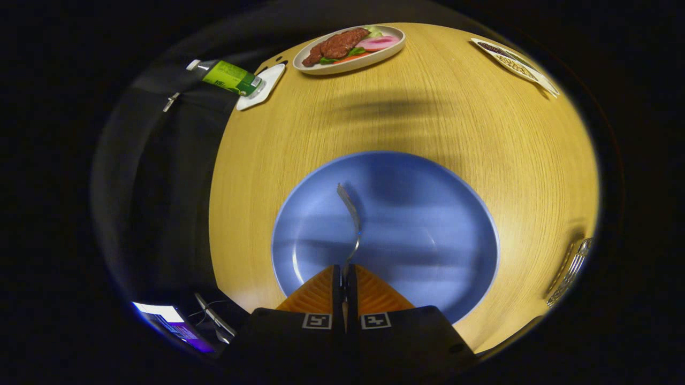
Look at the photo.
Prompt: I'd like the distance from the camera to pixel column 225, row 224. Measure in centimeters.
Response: Maybe 29.5 cm.

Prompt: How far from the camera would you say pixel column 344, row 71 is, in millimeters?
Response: 181 mm.

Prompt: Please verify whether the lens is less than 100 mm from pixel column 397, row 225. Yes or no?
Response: no

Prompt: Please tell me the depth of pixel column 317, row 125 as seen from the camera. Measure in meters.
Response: Somewhere near 0.204 m.

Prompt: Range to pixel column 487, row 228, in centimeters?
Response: Depth: 9.7 cm.

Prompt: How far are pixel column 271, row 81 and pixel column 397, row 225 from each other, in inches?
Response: About 16.1 in apart.

